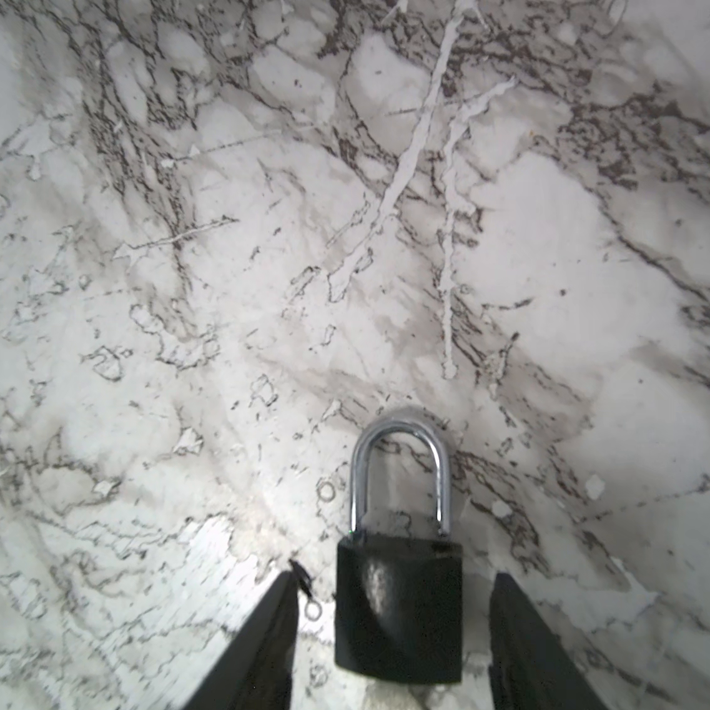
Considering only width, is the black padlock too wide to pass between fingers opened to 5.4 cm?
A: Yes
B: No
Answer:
B: No
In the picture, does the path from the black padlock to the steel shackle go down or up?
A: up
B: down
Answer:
A: up
